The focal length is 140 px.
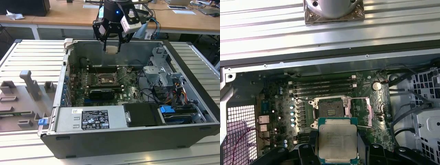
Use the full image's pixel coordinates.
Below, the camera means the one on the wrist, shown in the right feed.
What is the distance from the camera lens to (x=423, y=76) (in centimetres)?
29.2

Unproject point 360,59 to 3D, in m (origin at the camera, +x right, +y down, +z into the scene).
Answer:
(0.041, -0.033, 0.182)

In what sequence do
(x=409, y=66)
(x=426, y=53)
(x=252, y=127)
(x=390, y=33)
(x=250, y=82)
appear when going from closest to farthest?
1. (x=426, y=53)
2. (x=250, y=82)
3. (x=252, y=127)
4. (x=409, y=66)
5. (x=390, y=33)

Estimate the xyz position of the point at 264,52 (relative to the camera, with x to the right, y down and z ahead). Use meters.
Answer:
(-0.167, -0.082, 0.353)

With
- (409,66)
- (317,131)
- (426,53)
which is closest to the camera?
(317,131)

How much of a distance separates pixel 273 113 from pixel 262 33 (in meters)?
0.21

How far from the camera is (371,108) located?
1.058ft

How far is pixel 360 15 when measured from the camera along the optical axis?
34.9 cm

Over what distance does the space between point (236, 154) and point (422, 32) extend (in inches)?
18.84

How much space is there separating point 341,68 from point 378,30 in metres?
0.17

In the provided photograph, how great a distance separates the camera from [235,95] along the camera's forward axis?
8.43 inches

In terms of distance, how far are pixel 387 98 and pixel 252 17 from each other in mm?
404

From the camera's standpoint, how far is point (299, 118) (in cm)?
32.3

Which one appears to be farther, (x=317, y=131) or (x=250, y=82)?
(x=250, y=82)

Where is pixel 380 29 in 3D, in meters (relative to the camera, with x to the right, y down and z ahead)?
(0.134, -0.143, 0.353)

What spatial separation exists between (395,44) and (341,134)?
13.6 centimetres

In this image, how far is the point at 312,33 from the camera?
1.175ft

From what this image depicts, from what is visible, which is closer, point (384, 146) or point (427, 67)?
point (427, 67)

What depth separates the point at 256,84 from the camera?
0.26m

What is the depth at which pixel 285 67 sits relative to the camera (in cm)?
18.4

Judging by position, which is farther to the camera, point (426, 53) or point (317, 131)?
point (426, 53)

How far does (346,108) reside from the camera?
0.32 m

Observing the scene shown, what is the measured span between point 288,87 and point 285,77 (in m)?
0.03
